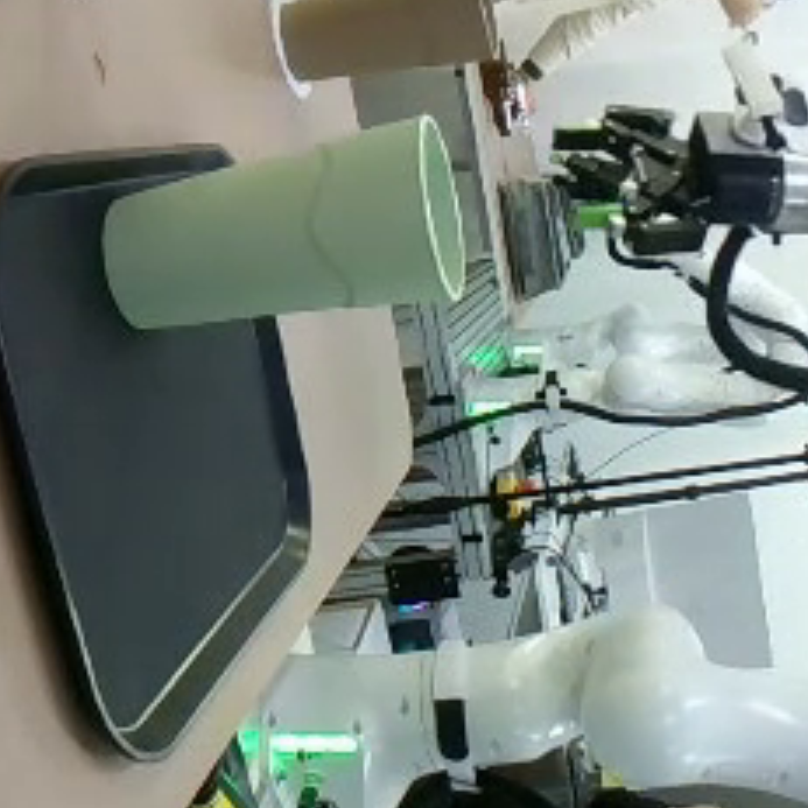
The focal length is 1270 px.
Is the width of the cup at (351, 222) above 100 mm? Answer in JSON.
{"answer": false}
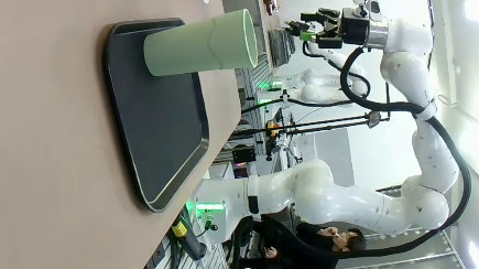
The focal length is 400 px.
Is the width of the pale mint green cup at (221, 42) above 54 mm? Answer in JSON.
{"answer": true}
